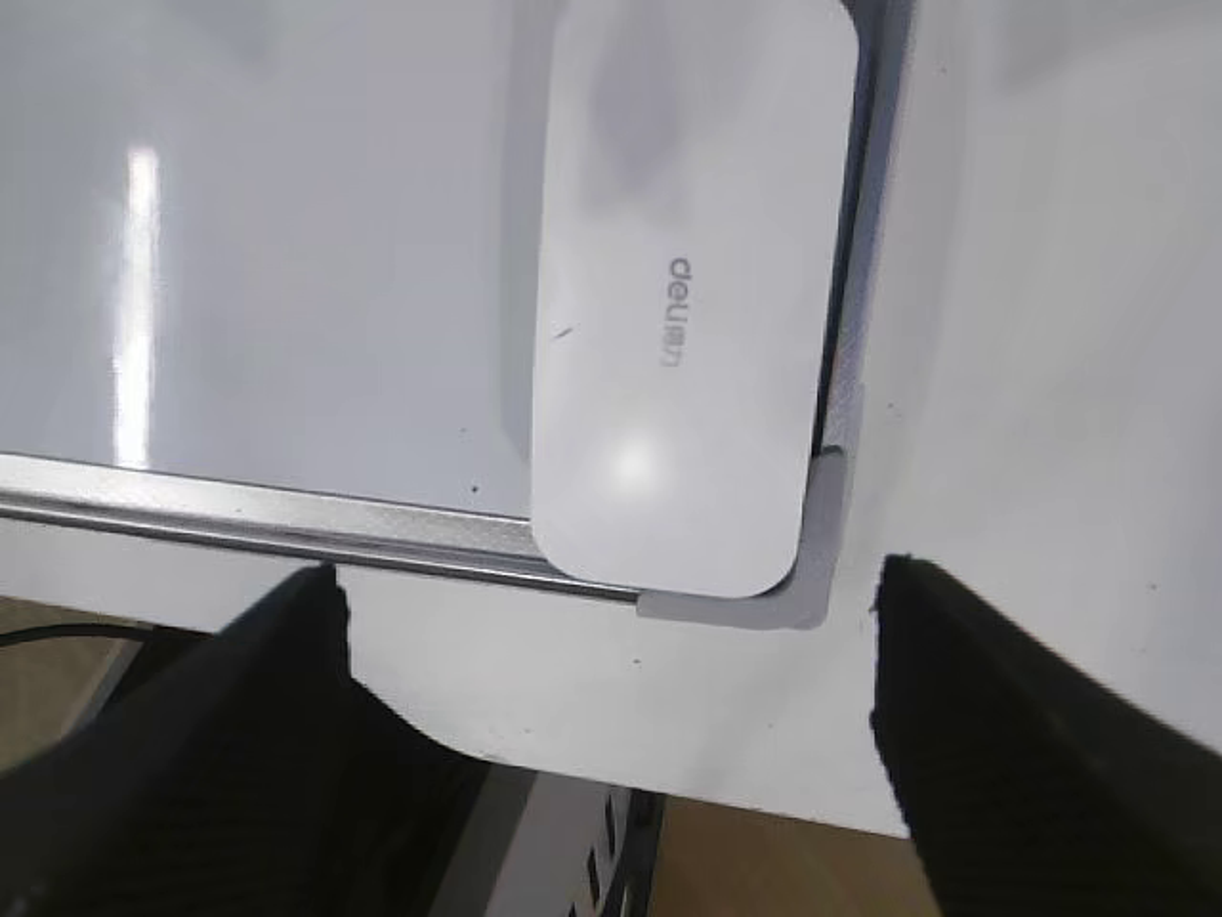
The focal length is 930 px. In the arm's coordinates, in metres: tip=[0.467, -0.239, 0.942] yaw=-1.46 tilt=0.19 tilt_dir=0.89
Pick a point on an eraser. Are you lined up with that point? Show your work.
Eraser: pixel (686, 287)
Going straight down, the gripper lands at: (651, 431)
Error right in the image ≈ 0.006 m
Error up in the image ≈ 0.030 m
Image right, in the arm's axes = (cos(yaw), sin(yaw)) = (cos(-1.46), sin(-1.46)) = (0.111, -0.994)
Image up, in the arm's axes = (-sin(yaw), cos(yaw)) = (0.994, 0.111)
Move = error right · image right + error up · image up = 0.006 · (0.111, -0.994) + 0.030 · (0.994, 0.111) = (0.030, -0.003) m
New position = tip + move = (0.467, -0.239) + (0.030, -0.003) = (0.497, -0.242) m
Distance to move = √(0.030² + (-0.003)²) = 0.030 m
Lined up (within 0.02 m)? 0.030 ≥ 0.02, so no
